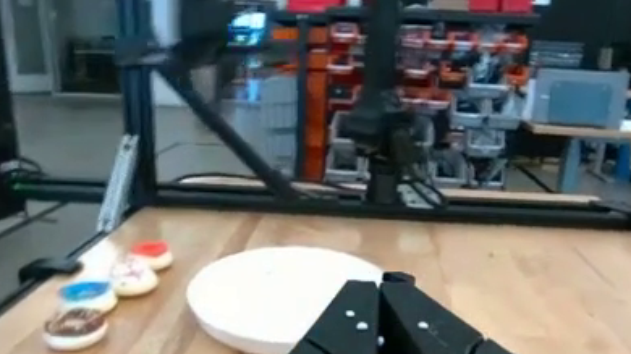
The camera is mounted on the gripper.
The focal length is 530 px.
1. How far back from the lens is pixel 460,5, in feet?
7.7ft.
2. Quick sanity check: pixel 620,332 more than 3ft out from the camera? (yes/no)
No.
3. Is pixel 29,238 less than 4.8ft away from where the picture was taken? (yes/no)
No.
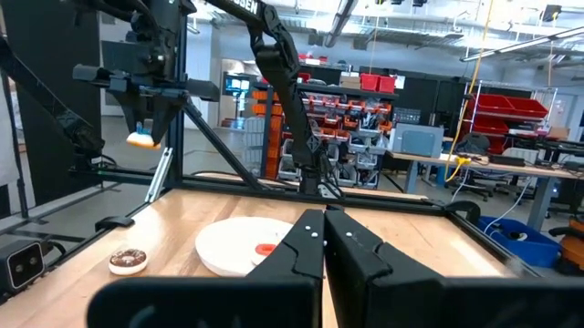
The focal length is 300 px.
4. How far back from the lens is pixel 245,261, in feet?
1.5ft.
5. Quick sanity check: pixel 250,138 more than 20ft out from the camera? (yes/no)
No.
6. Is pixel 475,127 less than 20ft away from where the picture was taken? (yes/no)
Yes.
